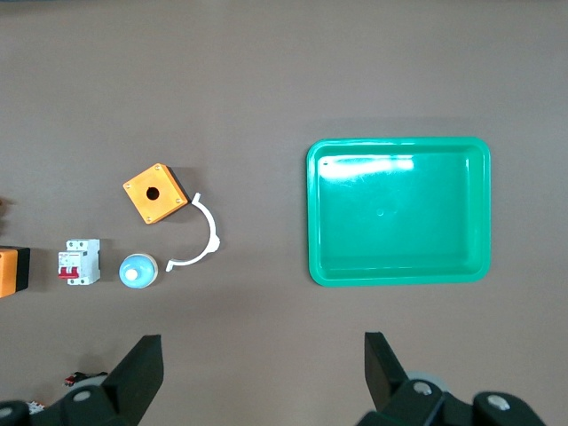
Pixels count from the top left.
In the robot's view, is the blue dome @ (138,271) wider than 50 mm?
yep
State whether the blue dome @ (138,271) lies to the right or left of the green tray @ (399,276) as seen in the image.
left
